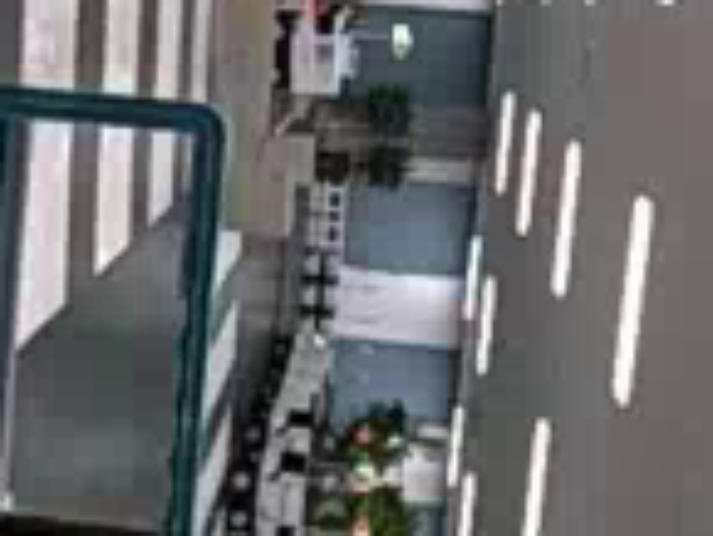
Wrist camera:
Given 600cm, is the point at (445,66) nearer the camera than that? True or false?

False.

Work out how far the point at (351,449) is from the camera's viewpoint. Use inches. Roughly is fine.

433in.

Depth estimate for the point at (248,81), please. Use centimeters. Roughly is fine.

744cm.

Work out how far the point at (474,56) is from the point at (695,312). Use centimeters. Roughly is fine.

772cm.

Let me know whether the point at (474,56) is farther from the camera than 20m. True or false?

False.

